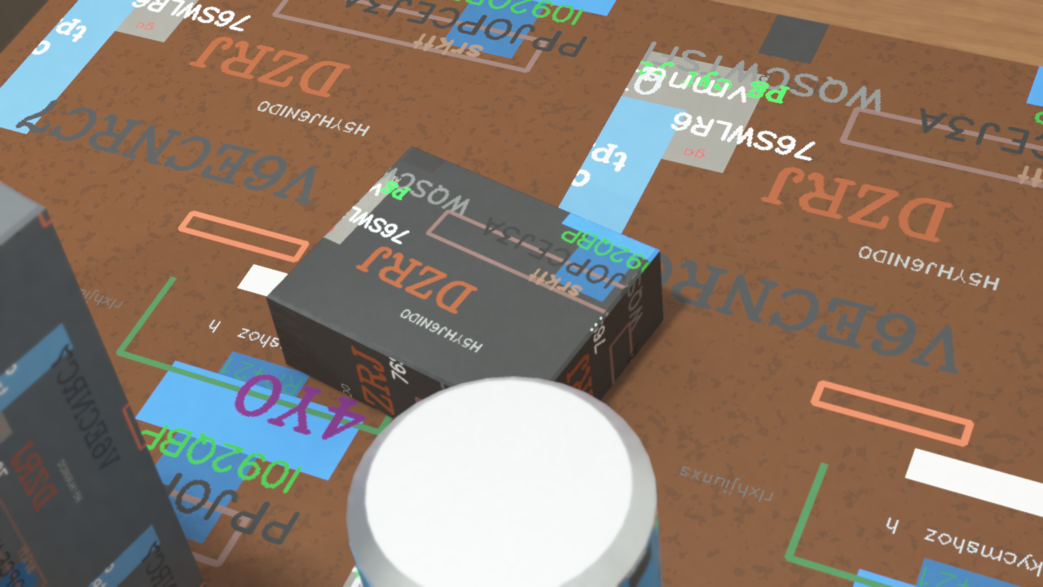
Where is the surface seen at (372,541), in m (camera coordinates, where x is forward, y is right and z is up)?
(0.289, -0.025, -0.041)

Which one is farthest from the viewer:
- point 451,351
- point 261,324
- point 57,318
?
point 261,324

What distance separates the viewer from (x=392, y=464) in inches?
11.76

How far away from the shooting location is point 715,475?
453 millimetres

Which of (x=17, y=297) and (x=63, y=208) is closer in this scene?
(x=17, y=297)

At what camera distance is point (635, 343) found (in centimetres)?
47.8

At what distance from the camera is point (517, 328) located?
1.486 ft

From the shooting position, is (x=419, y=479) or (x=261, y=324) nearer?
(x=419, y=479)

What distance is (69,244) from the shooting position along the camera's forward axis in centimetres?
53.2

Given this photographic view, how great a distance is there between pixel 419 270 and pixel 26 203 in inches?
7.40

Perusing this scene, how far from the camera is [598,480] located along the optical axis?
0.960ft

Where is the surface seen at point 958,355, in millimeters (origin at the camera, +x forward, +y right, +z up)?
(472, 118, -17)

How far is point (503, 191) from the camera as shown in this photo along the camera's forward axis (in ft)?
1.60

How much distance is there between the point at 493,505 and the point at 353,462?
7.12 inches

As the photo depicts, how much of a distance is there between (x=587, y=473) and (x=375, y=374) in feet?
0.58

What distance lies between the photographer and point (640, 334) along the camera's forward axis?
0.48 m

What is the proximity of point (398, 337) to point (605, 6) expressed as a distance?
0.584 feet
